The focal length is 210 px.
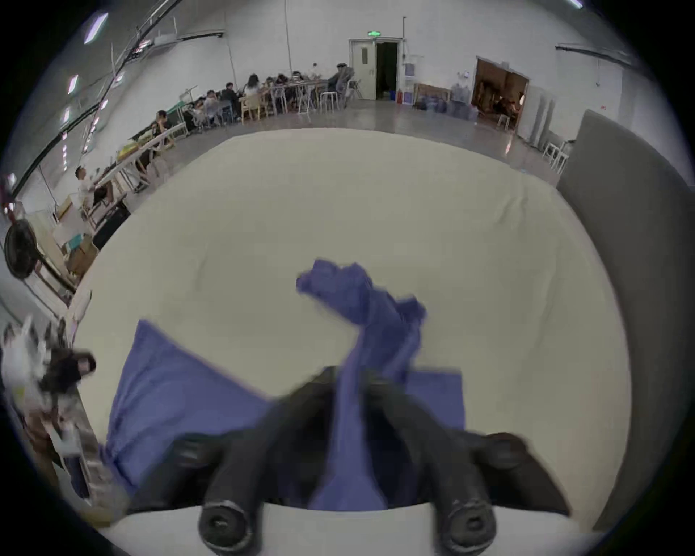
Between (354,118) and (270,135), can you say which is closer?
(270,135)

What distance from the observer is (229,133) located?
10.316ft

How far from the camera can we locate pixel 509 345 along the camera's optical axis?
24.5cm

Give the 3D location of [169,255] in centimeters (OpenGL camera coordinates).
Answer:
(-44.3, 5.7, -38.4)

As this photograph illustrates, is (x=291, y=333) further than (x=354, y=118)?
No

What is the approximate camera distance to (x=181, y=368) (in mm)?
224

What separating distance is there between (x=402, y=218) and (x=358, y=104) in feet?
19.264

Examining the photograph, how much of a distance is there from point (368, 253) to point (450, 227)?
0.660 feet

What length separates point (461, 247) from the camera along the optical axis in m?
0.364

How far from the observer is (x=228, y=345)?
26.5 centimetres

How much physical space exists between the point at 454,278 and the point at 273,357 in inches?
12.34

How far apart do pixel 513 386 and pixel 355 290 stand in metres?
0.284

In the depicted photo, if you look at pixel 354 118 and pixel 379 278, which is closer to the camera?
pixel 379 278

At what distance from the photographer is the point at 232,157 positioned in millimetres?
728

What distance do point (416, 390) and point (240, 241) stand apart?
41.0cm

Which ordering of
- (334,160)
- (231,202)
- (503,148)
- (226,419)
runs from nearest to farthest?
(226,419) < (231,202) < (334,160) < (503,148)

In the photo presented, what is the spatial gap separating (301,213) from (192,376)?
14.91 inches

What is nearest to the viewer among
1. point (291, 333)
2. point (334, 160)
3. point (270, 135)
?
point (291, 333)

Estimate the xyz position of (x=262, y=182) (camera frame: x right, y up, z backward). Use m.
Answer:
(-0.251, 0.283, -0.537)

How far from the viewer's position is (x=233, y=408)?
0.196 m

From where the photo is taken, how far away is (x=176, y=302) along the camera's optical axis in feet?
1.007

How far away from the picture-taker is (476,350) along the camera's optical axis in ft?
0.813

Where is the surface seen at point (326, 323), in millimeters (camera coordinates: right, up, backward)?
(-29, -64, -285)
